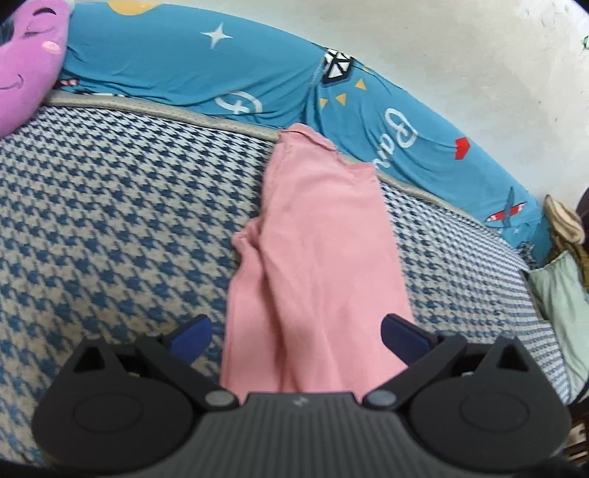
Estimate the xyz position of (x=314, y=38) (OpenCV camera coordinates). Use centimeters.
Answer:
(2.6, -40.1, 39.5)

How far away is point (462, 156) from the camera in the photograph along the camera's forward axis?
1.664 feet

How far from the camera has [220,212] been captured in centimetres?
27.1

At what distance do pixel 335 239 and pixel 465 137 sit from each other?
17.94 inches

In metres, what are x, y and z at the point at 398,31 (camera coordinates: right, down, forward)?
(0.194, -0.436, 0.382)

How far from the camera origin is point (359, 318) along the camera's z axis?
0.258 m

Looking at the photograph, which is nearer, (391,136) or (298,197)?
(298,197)

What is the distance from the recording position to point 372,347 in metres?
0.244

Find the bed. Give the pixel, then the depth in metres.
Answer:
[110, 221], 0.206 metres

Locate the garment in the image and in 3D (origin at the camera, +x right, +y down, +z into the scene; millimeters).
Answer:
[317, 257], at (17, 5, 280)

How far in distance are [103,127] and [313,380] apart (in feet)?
1.262

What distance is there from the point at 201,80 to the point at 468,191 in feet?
2.002

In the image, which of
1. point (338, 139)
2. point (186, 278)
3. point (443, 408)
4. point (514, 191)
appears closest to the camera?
point (443, 408)

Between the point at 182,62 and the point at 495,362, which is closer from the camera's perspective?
the point at 495,362

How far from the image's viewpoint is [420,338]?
9.8cm

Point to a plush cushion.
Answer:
(26,66)

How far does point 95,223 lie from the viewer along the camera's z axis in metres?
0.195

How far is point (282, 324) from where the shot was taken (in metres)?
0.212

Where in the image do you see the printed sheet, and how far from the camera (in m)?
[258, 74], 0.356 m

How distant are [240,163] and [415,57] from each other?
1.433 ft

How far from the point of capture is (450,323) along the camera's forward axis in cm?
32.0
